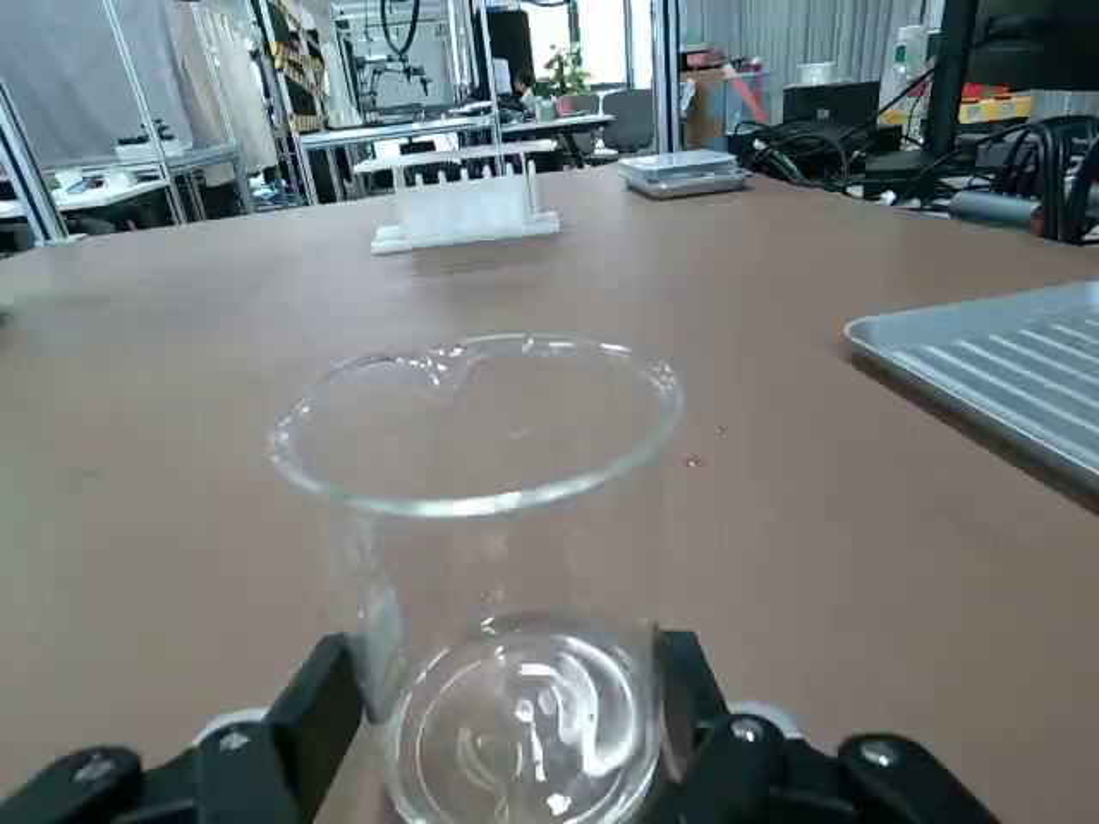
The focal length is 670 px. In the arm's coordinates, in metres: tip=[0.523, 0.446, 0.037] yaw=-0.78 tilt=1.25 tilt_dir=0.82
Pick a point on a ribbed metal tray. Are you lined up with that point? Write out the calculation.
Ribbed metal tray: at (1013, 361)
Going straight down, the gripper lands at: (515, 647)
Gap right in the image ≈ 0.241 m
Gap up in the image ≈ 0.200 m
Image right, in the arm's axes = (cos(yaw), sin(yaw)) = (cos(-0.78), sin(-0.78)) = (0.711, -0.703)
Image up, in the arm's axes = (-sin(yaw), cos(yaw)) = (0.703, 0.711)
Move = gap right × image right + gap up × image up = 0.241 × (0.711, -0.703) + 0.200 × (0.703, 0.711) = (0.312, -0.027) m
New position = tip + move = (0.523, 0.446) + (0.312, -0.027) = (0.835, 0.419) m
Distance to move = √(0.312² + (-0.027)²) = 0.313 m
Lined up (within 0.02 m)? 0.313 ≥ 0.02, so no
